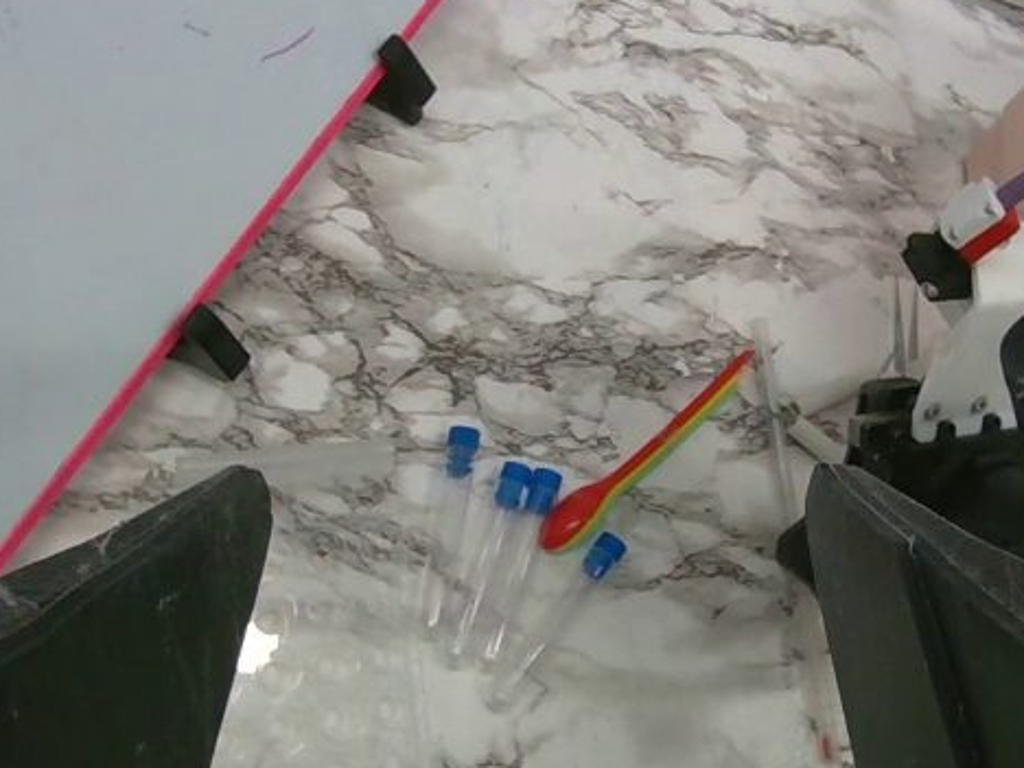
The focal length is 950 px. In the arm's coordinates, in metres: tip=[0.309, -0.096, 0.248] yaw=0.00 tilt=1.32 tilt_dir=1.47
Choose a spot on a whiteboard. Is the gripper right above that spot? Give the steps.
Whiteboard: at (16, 44)
Where the gripper would land: (345, 666)
Error right in the image: about -0.129 m
Error up in the image: about 0.165 m
Image right, in the arm's axes = (cos(yaw), sin(yaw)) = (cos(0.00), sin(0.00)) = (1.000, 0.000)
Image up, in the arm's axes = (-sin(yaw), cos(yaw)) = (0.000, 1.000)
Move = error right * image right + error up * image up = -0.129 * (1.000, 0.000) + 0.165 * (0.000, 1.000) = (-0.129, 0.165) m
Target = tip + move = (0.309, -0.096) + (-0.129, 0.165) = (0.180, 0.069) m
Distance to move = sqrt((-0.129)^2 + 0.165^2) = 0.209 m
Lined up (within 0.02 m)? 0.209 >= 0.02, so no
